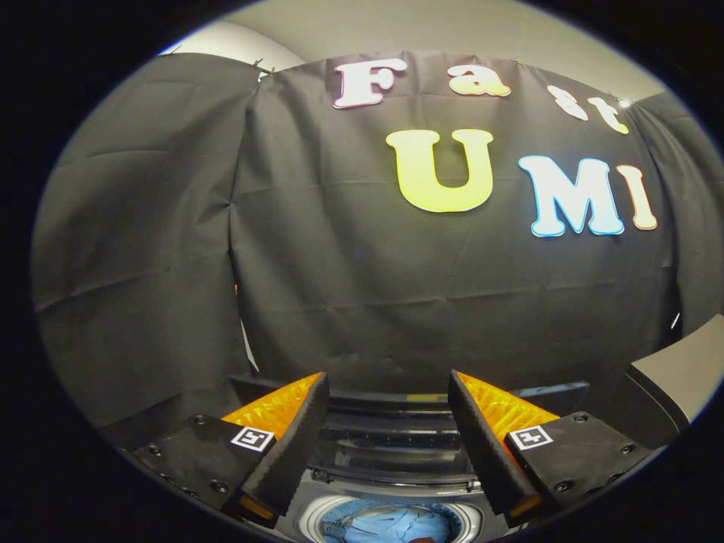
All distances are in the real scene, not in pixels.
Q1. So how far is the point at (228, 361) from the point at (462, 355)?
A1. ~658 mm

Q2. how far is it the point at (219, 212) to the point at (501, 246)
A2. Around 802 mm.

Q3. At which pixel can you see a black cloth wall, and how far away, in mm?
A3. (357, 286), 672 mm

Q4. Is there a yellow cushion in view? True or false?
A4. false

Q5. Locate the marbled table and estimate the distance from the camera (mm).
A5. This photo doesn't show any marbled table.

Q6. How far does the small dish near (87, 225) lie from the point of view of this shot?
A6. This photo doesn't show any small dish.

